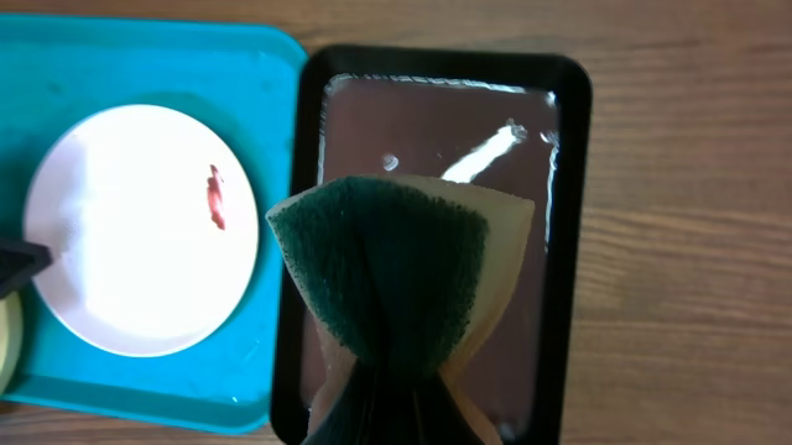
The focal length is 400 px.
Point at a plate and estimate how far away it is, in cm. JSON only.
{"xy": [141, 215], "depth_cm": 31.1}
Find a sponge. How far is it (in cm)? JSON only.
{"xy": [402, 246], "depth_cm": 8.3}
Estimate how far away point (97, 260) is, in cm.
31.4
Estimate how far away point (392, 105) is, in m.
0.29
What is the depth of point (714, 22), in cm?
27.4
